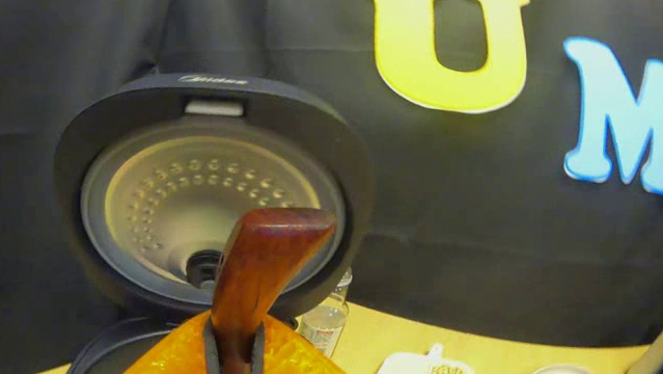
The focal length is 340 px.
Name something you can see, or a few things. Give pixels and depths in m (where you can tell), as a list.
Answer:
- small clear bottle (326, 318)
- wooden spoon (260, 261): 0.093 m
- open lid (214, 197): 0.224 m

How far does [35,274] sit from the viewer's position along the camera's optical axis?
0.529 metres

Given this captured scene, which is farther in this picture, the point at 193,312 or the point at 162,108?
the point at 193,312

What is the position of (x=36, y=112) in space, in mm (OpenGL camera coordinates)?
(-623, 185, -496)

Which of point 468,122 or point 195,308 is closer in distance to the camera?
point 195,308

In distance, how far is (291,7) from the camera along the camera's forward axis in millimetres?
665

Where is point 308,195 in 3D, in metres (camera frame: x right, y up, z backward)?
(-0.015, -0.007, -0.229)

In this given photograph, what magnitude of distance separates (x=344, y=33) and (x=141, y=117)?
1.948 ft

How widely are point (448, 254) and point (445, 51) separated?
0.452 m

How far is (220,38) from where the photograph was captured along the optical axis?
721 mm

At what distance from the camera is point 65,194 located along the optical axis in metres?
0.182

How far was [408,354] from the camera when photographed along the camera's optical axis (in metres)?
0.497

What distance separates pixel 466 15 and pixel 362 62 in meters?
0.267

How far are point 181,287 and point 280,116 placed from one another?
0.197m

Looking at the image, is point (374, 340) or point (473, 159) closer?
point (374, 340)

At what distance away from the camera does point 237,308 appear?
0.334ft

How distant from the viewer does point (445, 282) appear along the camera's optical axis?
664 millimetres

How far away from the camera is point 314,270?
10.79 inches
